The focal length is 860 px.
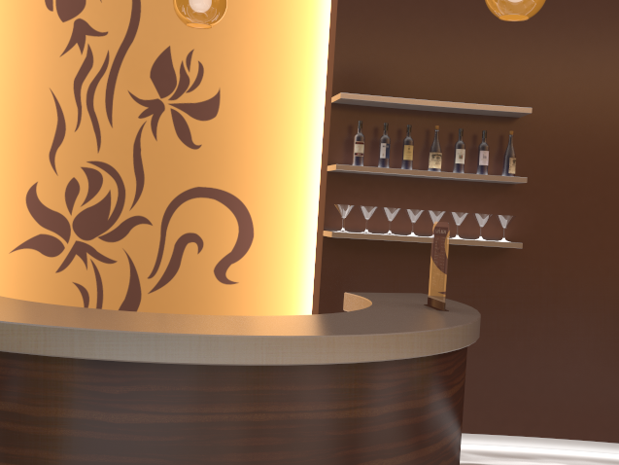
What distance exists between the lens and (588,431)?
19.1 ft

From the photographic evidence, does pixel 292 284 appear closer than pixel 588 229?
No

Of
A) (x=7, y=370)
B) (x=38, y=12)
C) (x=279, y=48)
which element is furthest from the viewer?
(x=279, y=48)

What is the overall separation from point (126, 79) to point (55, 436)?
11.6ft

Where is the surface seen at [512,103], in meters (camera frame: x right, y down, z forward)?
(1.36, -0.86, 5.77)

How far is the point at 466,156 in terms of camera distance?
5.76m

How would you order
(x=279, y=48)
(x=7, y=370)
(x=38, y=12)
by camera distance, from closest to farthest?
(x=7, y=370) < (x=38, y=12) < (x=279, y=48)

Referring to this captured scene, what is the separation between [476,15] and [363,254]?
69.2 inches

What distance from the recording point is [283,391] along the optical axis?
116 inches

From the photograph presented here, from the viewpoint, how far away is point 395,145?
5701 millimetres

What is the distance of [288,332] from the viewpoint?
9.79 feet

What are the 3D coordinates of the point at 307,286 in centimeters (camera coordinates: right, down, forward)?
(-1, 40, 642)

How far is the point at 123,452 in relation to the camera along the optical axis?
2841 millimetres

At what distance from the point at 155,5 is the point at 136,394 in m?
3.80

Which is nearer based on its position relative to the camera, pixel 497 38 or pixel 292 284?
pixel 497 38

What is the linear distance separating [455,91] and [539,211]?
3.22ft

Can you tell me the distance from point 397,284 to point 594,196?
4.74ft

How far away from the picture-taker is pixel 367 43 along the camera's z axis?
18.5 feet

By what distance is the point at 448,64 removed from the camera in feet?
18.8

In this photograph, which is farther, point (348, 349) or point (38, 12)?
point (38, 12)

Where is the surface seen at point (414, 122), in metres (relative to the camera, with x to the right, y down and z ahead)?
(0.69, -0.73, 5.71)

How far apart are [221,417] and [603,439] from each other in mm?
3788

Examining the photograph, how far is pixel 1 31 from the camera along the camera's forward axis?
5.63 m
